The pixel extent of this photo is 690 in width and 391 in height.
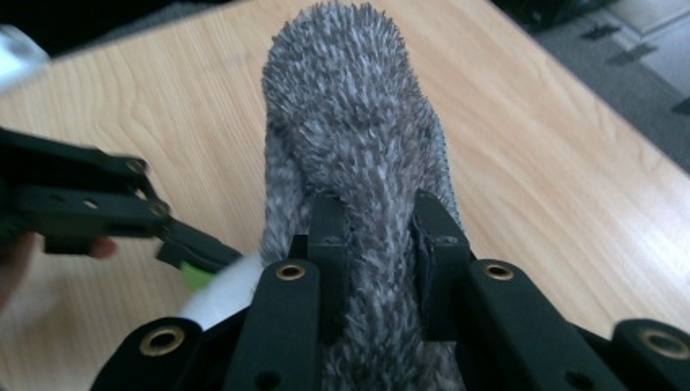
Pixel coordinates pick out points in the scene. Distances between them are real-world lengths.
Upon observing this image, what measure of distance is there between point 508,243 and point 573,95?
6.36 inches

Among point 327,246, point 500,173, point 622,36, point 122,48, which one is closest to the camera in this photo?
point 327,246

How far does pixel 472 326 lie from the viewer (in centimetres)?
6.7

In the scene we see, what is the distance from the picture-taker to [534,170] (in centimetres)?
26.9

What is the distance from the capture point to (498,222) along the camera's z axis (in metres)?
0.249

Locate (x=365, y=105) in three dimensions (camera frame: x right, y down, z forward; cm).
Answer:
(0.6, -2.7, 10.3)

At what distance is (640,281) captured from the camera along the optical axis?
9.15 inches

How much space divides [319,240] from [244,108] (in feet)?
0.777

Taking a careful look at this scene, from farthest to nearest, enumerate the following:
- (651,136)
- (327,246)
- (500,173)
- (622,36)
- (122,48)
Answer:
(622,36) > (651,136) > (122,48) > (500,173) > (327,246)

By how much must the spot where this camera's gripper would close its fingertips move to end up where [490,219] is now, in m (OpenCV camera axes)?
(0.095, 0.008, 0.137)

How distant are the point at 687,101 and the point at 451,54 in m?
1.340

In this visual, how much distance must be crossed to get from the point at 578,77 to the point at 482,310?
1434mm

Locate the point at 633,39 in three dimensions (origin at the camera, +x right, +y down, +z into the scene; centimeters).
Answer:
(106.2, -57.1, 128.1)

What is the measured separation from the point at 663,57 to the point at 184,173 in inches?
65.50

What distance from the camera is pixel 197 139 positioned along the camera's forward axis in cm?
27.4

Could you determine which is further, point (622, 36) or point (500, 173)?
point (622, 36)

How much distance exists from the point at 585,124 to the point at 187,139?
12.68 inches

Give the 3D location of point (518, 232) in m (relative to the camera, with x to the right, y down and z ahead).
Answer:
(0.122, 0.025, 0.246)

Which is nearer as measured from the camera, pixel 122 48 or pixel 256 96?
pixel 256 96

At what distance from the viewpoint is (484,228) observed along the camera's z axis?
0.246 metres

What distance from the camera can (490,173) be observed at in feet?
0.874

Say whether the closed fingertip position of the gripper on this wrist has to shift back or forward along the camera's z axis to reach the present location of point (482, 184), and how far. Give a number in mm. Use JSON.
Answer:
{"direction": "forward", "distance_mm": 150}

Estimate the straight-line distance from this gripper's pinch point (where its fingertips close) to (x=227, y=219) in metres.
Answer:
0.160

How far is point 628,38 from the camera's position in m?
1.285

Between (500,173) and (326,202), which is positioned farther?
(500,173)

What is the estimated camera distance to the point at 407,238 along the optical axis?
0.286ft

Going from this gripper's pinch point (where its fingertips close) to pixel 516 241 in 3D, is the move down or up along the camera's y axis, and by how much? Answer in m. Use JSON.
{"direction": "down", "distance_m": 0.023}
